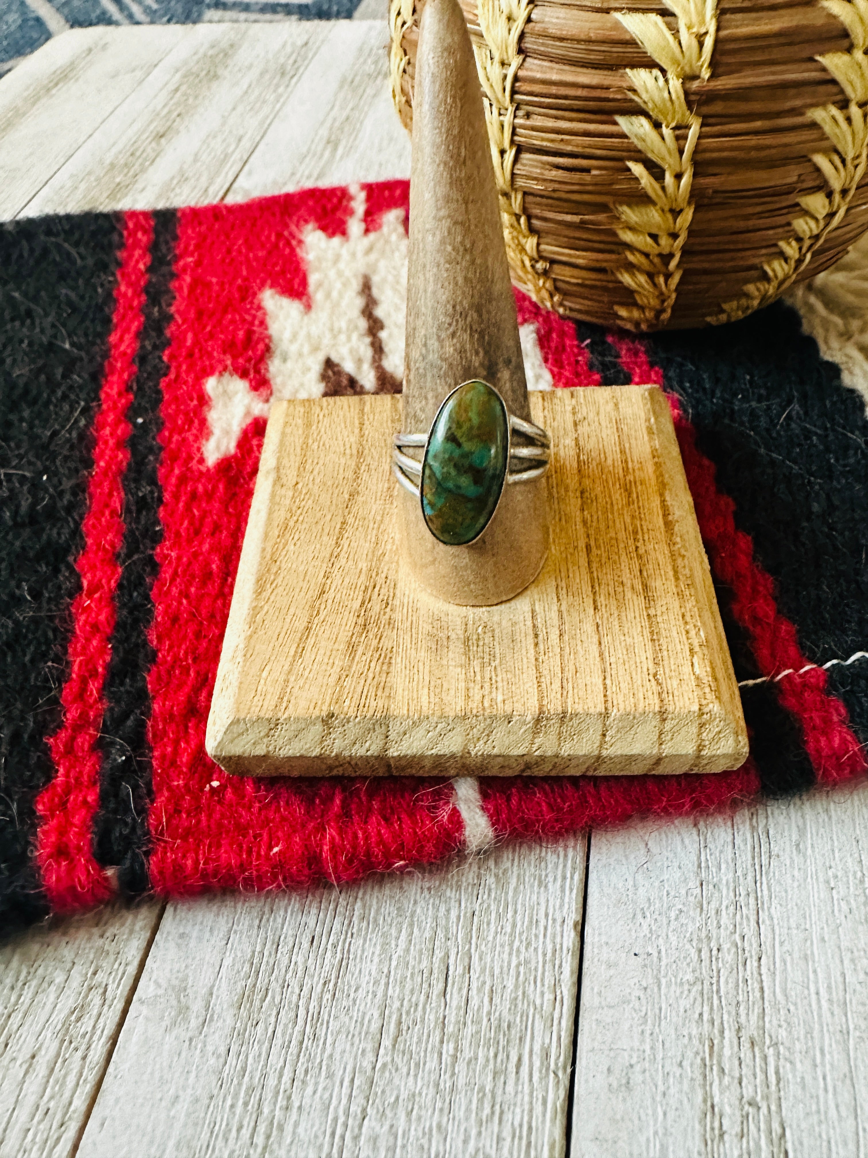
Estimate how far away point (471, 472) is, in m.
0.129
